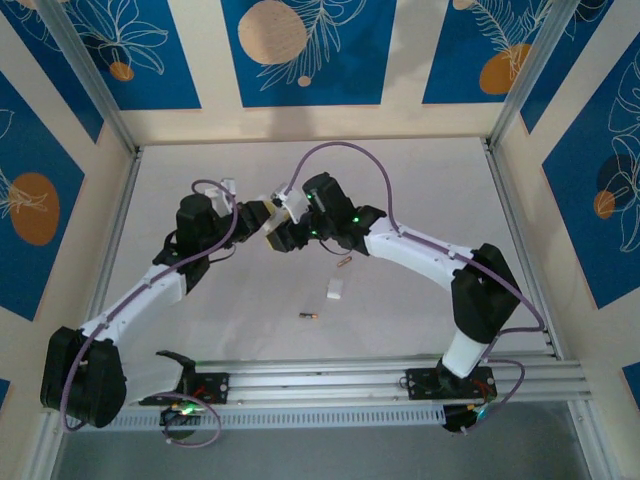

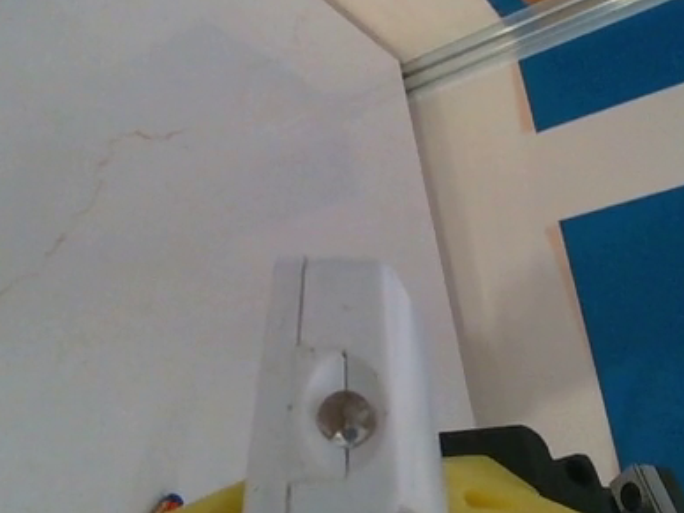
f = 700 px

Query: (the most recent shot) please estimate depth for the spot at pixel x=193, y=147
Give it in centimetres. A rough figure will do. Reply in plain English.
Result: I'd say 45 cm.
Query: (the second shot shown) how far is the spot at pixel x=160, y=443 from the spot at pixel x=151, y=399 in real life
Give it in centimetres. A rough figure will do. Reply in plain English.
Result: That's roughly 2 cm.
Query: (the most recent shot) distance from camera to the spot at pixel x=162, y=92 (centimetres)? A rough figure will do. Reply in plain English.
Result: About 44 cm from the camera.
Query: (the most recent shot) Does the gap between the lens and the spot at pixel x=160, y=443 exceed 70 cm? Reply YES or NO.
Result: NO
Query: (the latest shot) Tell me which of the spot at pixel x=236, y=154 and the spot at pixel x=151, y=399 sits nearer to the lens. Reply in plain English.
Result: That would be the spot at pixel x=151, y=399.
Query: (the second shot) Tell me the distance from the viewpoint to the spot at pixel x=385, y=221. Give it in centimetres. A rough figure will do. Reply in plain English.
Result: Around 68 cm.
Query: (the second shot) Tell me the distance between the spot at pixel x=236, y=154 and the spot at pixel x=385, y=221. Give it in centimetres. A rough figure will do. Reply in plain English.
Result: That's roughly 23 cm.
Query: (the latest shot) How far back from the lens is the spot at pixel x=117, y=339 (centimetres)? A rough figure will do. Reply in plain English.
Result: Roughly 35 cm from the viewpoint.
